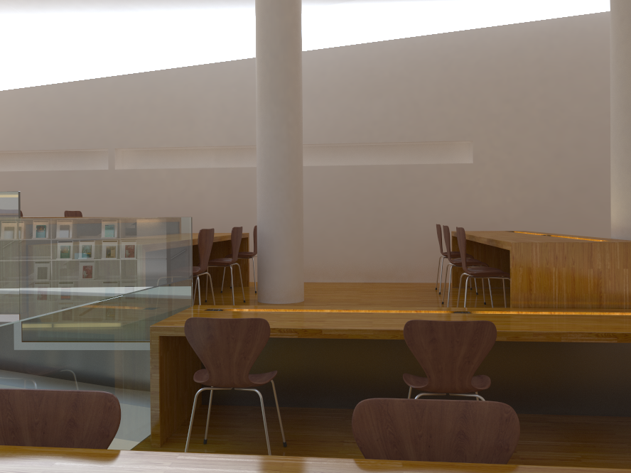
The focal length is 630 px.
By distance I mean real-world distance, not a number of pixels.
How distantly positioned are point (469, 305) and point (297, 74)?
2.54 meters

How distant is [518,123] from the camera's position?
721 centimetres

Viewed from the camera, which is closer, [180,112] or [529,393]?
[529,393]

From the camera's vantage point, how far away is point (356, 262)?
7.44 metres

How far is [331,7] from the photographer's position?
7.34 metres

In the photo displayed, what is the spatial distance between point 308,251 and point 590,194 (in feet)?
10.7

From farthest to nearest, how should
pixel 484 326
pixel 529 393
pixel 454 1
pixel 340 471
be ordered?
pixel 454 1 → pixel 529 393 → pixel 484 326 → pixel 340 471

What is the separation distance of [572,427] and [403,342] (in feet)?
3.26

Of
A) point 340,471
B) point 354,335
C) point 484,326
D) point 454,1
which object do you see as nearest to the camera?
point 340,471

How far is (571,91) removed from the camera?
23.4ft

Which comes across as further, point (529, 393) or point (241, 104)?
point (241, 104)

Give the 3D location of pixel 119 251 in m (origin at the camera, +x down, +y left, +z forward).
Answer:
(0.09, 1.21, 3.89)

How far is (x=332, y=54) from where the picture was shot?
24.3 feet

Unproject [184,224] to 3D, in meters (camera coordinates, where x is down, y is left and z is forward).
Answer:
(-0.08, 0.81, 3.87)

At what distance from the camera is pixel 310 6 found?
7.31 meters

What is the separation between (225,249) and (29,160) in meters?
3.07

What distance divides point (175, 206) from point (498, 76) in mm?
4096

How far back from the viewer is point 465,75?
7.25 m

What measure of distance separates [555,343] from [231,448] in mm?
1904

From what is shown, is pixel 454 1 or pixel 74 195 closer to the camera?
pixel 454 1

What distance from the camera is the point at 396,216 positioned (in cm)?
738

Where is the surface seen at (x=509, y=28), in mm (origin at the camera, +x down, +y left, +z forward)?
(-2376, -2221, 7185)

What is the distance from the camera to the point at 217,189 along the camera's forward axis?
7.59 meters
